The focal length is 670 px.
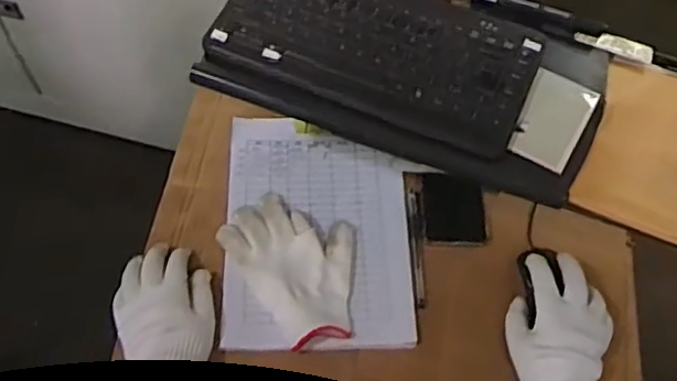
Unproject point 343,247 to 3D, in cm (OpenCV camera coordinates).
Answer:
(0.6, 6.5, 76.3)

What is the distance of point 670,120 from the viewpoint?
0.66 m

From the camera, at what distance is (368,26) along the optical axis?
0.67m

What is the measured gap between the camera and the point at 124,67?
49.92 inches

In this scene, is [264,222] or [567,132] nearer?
[567,132]

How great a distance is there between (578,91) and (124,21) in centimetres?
83.6

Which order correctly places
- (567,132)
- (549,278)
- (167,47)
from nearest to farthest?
(567,132)
(549,278)
(167,47)

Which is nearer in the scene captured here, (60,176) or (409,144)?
(409,144)

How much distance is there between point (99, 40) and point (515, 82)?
872mm

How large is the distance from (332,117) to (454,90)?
0.393 feet

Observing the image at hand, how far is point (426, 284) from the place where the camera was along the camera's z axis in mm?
758

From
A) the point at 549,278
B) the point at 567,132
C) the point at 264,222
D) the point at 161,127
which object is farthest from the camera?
the point at 161,127

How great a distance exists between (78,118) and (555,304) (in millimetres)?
1080

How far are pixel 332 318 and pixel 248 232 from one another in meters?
0.14

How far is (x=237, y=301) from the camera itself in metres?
0.73

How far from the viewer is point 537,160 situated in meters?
0.62

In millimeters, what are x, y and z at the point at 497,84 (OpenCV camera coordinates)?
(152, -102, 641)

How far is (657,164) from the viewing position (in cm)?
62.6

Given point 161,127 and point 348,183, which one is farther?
point 161,127

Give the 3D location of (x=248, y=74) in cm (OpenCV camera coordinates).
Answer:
(-8.8, -11.4, 66.0)

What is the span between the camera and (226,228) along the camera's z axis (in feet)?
2.56

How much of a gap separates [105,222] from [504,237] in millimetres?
859

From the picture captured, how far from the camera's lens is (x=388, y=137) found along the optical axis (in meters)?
0.65
